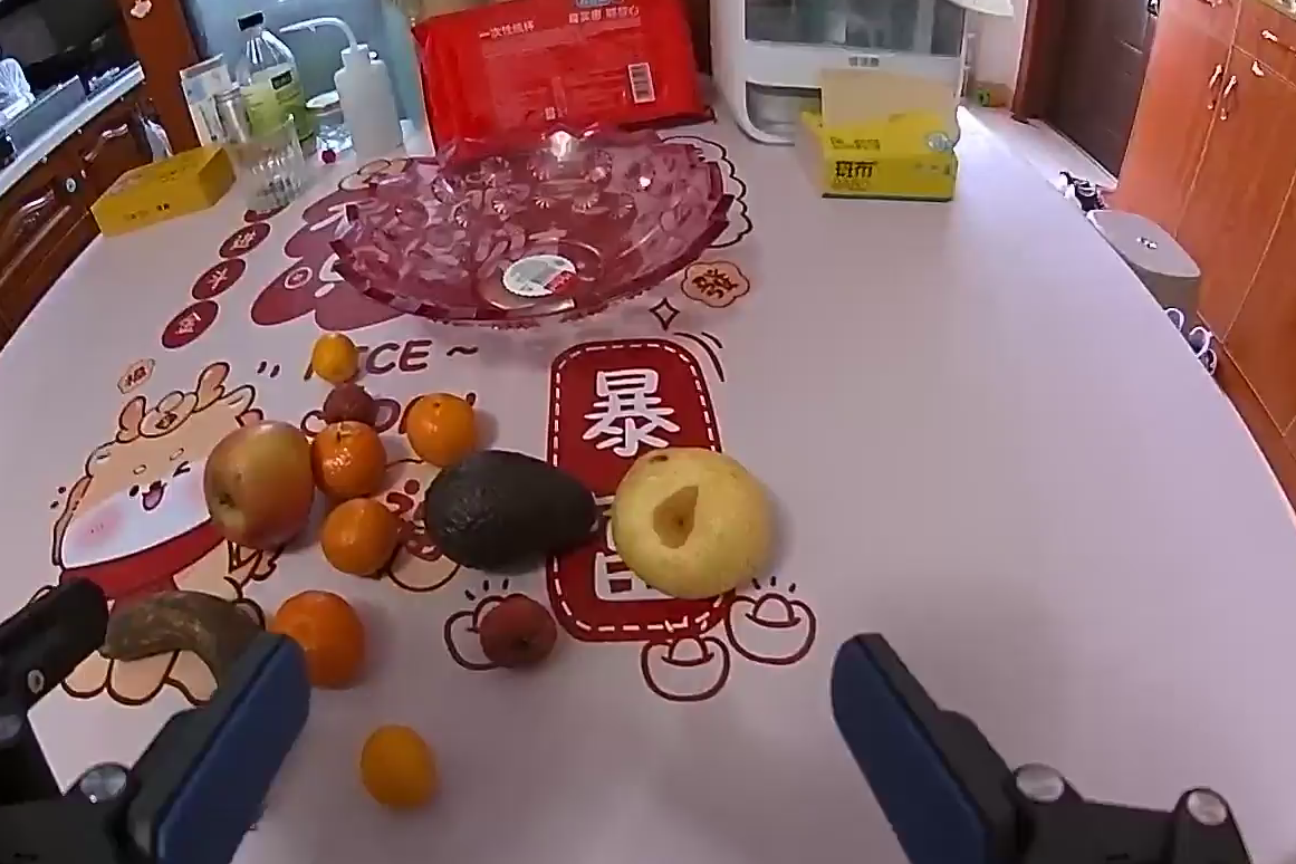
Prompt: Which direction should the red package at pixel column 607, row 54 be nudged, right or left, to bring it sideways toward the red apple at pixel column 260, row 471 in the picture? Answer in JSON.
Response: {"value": "left"}

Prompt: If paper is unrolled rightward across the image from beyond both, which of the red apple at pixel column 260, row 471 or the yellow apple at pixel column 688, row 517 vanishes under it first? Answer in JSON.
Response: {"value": "the red apple"}

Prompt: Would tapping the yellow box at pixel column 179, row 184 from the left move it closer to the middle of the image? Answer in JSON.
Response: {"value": "yes"}

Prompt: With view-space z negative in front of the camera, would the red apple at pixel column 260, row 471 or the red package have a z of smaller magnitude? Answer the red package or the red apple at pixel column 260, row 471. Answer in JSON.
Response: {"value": "the red apple"}

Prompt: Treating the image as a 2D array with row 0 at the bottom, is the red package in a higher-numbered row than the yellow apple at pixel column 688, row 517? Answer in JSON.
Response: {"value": "yes"}

